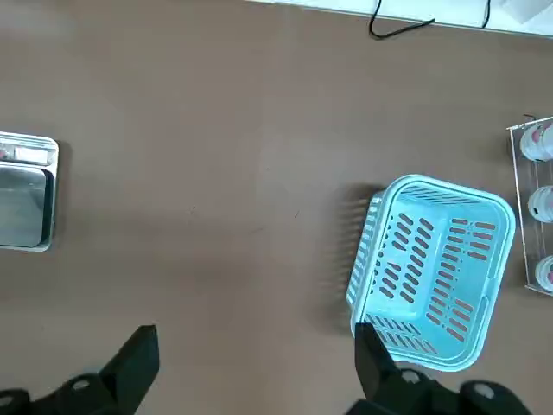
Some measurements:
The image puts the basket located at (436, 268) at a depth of 63.1 cm.
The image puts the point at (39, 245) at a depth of 59.6 cm.
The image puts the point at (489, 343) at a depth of 65.8 cm.
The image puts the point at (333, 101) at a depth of 62.6 cm.
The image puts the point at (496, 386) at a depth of 9.0 cm.
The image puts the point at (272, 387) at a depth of 64.6 cm.
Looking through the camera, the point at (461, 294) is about 55.3 cm away.
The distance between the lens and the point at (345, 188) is 63.4 cm.
